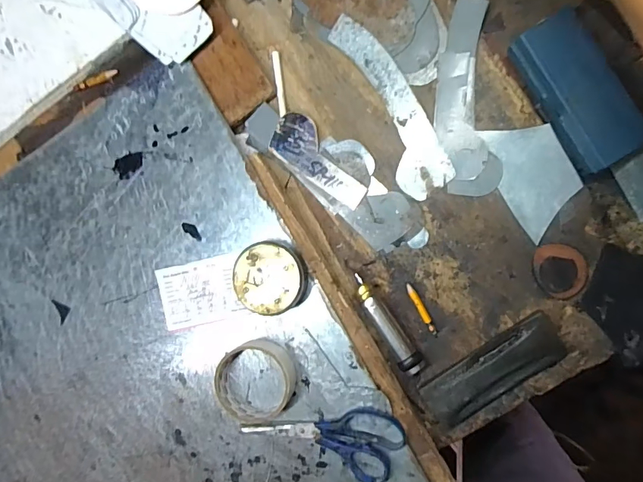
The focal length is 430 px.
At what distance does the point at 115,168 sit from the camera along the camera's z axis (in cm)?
51.5

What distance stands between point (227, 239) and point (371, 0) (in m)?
0.30

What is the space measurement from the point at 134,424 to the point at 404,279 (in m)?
0.36

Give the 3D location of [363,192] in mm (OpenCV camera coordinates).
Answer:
(47, -54, 466)

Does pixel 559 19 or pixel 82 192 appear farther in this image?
pixel 82 192

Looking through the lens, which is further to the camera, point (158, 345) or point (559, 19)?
point (158, 345)

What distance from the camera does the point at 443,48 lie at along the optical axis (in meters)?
0.44

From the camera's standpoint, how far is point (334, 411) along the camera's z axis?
458 mm

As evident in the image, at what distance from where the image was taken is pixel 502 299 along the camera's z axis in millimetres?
443

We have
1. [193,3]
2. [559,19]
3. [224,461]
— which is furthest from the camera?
[224,461]

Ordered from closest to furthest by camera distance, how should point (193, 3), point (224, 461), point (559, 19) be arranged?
1. point (559, 19)
2. point (193, 3)
3. point (224, 461)

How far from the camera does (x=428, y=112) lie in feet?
1.47

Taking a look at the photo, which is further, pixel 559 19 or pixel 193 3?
pixel 193 3

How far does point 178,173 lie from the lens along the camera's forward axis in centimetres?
49.8

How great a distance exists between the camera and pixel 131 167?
0.51 metres

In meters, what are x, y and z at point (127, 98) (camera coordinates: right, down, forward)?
(-0.223, -0.164, 0.508)

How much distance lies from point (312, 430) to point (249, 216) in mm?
243

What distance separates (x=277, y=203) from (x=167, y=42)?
0.21 meters

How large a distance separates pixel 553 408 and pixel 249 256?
47.30 inches

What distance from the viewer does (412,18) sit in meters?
0.44

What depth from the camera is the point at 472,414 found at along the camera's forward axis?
1.455 ft

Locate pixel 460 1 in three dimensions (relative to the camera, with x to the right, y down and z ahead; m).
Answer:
(0.146, -0.251, 0.436)

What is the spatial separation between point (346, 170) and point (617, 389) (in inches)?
48.04
